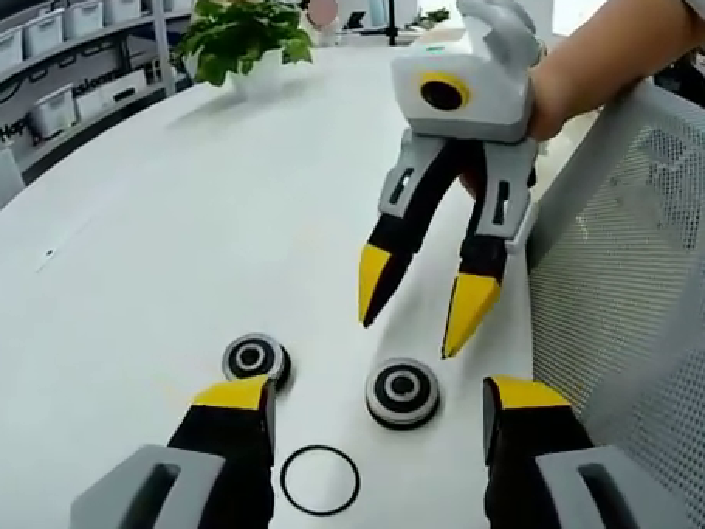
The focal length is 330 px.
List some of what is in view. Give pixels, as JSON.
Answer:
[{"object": "loose ring", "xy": [284, 480]}]

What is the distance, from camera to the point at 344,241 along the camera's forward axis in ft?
0.984

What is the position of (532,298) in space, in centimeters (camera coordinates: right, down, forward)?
(16.3, 3.5, 26.8)

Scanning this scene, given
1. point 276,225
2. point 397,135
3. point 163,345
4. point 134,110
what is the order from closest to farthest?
point 163,345, point 276,225, point 397,135, point 134,110

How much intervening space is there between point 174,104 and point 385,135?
836mm

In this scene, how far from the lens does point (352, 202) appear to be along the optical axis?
347mm

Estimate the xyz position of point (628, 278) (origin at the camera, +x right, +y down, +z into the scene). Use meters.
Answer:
(0.190, 0.016, 0.170)

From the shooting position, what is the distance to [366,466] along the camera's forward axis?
0.158 m

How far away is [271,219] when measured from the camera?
33.6cm

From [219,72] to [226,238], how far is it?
0.601 metres

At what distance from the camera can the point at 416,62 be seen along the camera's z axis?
138 mm

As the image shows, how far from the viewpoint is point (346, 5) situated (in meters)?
3.823

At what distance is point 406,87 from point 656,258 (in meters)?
0.197

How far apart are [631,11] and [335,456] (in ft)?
1.246

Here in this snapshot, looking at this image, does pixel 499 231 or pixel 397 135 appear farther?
pixel 397 135

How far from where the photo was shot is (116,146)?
0.639 metres

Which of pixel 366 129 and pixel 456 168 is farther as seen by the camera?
pixel 366 129

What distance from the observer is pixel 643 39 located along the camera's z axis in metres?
0.130
